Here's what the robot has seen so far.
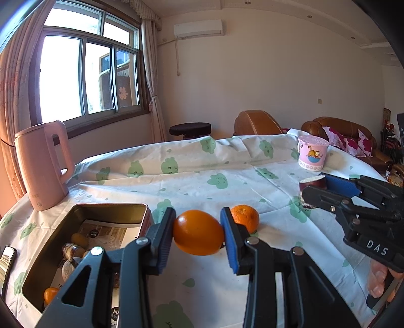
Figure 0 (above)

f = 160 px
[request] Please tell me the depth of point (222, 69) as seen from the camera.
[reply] approx. 2009 mm
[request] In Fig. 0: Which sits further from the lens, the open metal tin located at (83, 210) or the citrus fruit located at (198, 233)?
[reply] the open metal tin
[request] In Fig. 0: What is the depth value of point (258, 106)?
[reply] approx. 2178 mm
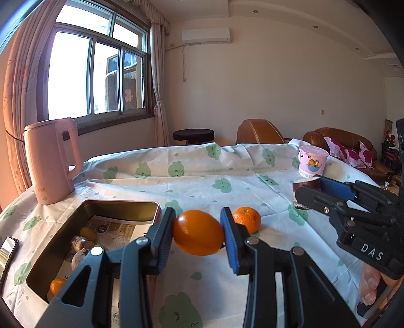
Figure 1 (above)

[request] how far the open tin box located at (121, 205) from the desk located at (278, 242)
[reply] approx. 253 mm
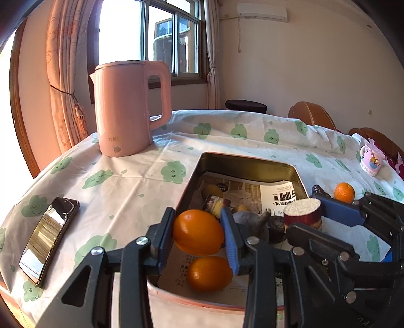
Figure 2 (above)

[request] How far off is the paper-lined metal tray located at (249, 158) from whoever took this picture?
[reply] approx. 223 mm
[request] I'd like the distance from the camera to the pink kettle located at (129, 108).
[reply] approx. 283 mm
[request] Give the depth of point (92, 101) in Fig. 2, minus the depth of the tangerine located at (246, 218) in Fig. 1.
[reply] 557 mm
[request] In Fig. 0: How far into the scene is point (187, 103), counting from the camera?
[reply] approx. 2342 mm
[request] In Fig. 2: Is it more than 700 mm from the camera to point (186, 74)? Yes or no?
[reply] yes
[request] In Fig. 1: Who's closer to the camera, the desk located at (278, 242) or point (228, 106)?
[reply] the desk located at (278, 242)
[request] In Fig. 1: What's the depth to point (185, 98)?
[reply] approx. 2351 mm
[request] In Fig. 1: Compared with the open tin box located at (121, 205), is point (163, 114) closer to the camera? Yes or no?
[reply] no
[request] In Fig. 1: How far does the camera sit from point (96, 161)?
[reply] approx. 398 mm
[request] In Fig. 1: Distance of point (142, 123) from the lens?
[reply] approx. 1966 mm
